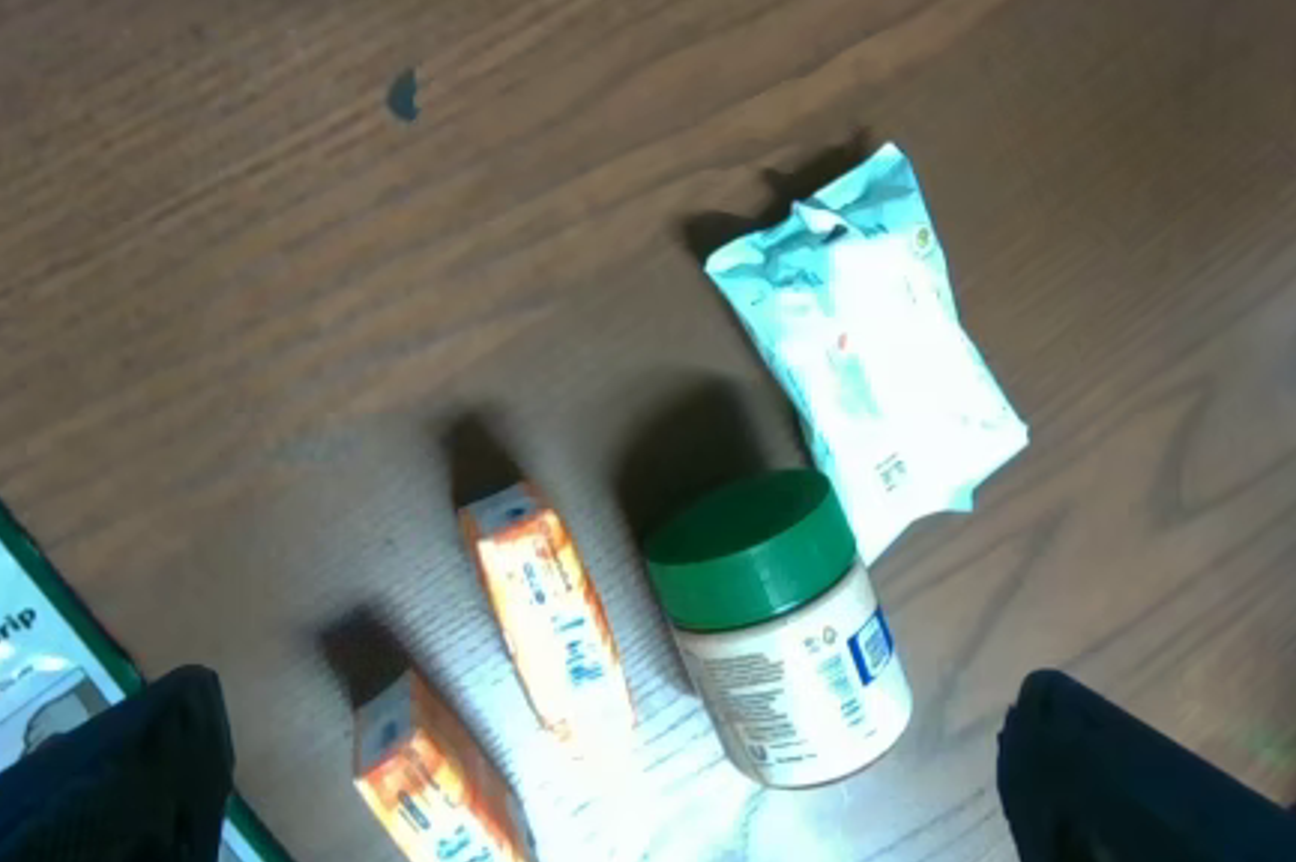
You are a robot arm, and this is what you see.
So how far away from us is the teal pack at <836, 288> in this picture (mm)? About 327 millimeters.
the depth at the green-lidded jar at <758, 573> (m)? The camera is 0.287 meters from the green-lidded jar at <758, 573>.
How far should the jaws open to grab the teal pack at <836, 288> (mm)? The teal pack at <836, 288>: about 65 millimeters.
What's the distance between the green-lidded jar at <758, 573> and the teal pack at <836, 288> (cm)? Just about 10.2 centimeters.
